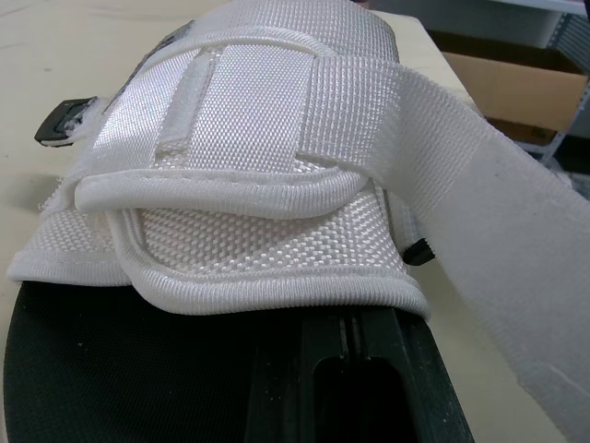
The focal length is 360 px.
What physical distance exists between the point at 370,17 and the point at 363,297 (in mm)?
79

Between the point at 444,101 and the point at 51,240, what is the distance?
0.096 metres

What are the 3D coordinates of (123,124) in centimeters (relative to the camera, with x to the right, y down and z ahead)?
(-3.8, -2.2, 7.9)

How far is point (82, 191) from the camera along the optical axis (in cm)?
7.5

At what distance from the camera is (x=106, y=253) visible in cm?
8.2

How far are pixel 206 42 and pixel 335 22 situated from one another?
0.108 ft

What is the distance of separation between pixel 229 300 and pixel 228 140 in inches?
1.15

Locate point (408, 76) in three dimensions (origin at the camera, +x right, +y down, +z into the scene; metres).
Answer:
(0.023, -0.030, 0.075)

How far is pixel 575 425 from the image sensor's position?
0.061 m

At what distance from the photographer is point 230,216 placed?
6.5 centimetres

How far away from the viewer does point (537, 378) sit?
0.209 feet

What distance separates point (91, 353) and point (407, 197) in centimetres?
8.3

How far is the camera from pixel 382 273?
0.066 meters

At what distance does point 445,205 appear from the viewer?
73 millimetres

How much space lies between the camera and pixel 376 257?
68 millimetres

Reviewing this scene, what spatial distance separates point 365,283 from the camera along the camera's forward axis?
0.208 ft

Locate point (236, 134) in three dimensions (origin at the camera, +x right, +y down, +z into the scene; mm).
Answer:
(-11, -17, 69)

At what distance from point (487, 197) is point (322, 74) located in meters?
0.042
